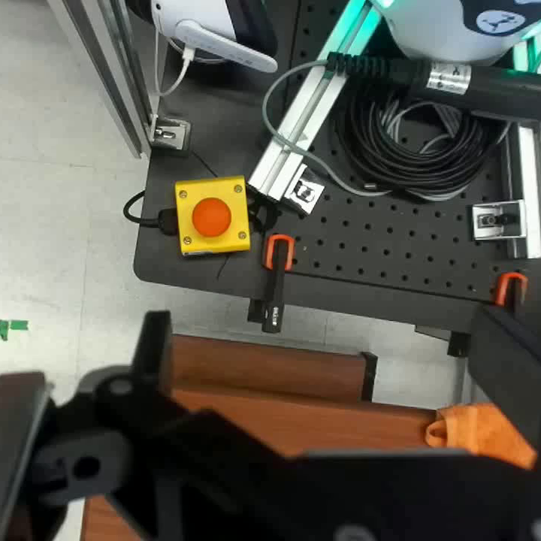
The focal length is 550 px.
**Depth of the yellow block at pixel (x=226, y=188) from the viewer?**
approx. 57.2 centimeters

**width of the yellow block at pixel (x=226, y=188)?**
approx. 7.3 centimeters

